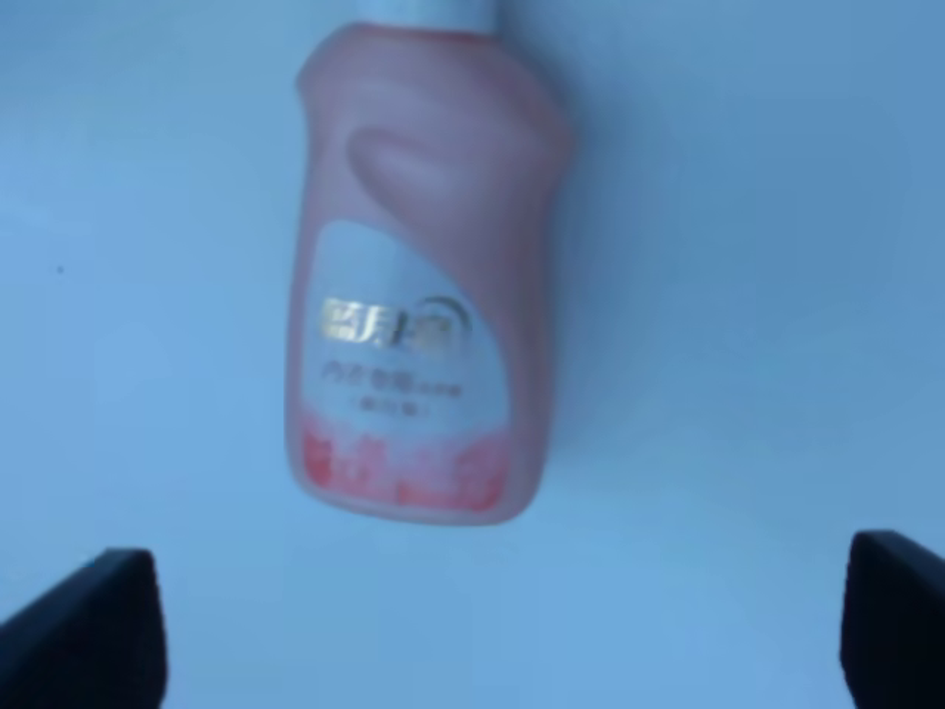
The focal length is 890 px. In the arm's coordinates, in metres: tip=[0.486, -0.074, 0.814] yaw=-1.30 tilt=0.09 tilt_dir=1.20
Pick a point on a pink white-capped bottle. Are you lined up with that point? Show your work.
Pink white-capped bottle: pixel (418, 383)
Going straight down, the gripper lands at: (514, 407)
Gap right in the picture: about -0.019 m
Gap up in the picture: about 0.006 m
Picture right, in the arm's axes = (cos(yaw), sin(yaw)) = (cos(-1.30), sin(-1.30)) = (0.267, -0.964)
Picture up, in the arm's axes = (-sin(yaw), cos(yaw)) = (0.964, 0.267)
Move = gap right * picture right + gap up * picture up = -0.019 * (0.267, -0.964) + 0.006 * (0.964, 0.267) = (0.001, 0.020) m
Goal = tip + move = (0.486, -0.074) + (0.001, 0.020) = (0.487, -0.054) m
Length of the move = sqrt(0.001^2 + 0.020^2) = 0.02002 m
Lined up (within 0.02 m)? 0.02002 >= 0.02, so no
